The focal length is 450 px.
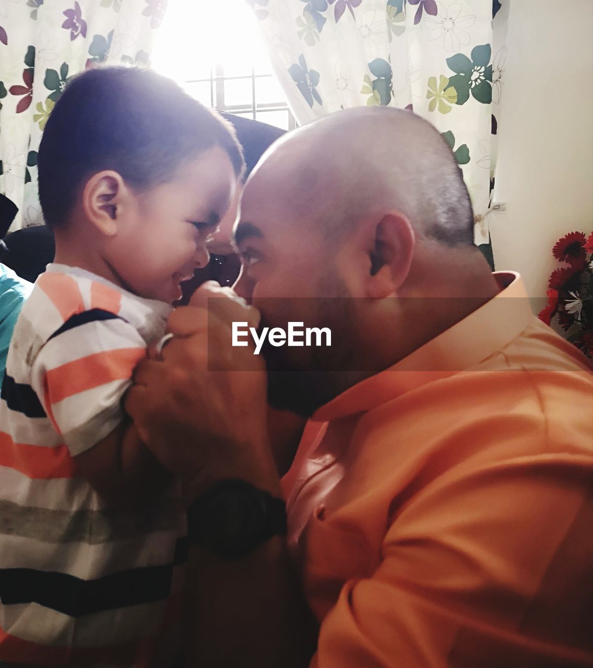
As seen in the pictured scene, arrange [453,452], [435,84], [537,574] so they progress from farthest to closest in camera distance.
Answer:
[435,84]
[453,452]
[537,574]

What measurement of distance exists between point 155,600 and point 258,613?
0.36 ft

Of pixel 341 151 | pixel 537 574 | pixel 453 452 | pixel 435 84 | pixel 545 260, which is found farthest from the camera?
pixel 435 84

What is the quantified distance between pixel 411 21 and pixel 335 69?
5.1 inches

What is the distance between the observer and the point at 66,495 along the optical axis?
15.9 inches

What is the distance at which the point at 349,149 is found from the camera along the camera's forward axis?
0.41 metres

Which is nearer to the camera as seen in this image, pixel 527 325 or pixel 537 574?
pixel 537 574

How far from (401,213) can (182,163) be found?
0.22 meters

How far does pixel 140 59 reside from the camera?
0.64m

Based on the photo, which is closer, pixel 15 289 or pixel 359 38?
pixel 15 289

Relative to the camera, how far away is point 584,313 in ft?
1.70

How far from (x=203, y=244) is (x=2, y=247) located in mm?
376

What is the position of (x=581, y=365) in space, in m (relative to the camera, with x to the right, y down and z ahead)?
(0.25, 0.03, 0.39)

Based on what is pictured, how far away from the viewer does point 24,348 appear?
1.38ft

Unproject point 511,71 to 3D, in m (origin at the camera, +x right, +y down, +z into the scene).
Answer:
(0.28, -0.34, 0.59)

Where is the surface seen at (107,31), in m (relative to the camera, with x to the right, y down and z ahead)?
(-0.33, -0.52, 0.79)

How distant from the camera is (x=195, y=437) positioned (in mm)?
387

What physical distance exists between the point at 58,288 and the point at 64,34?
0.59 meters

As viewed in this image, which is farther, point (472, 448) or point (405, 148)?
point (405, 148)

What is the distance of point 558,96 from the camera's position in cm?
56

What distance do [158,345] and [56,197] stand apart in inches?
7.7

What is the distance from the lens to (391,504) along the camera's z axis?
35cm

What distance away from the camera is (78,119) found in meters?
0.46
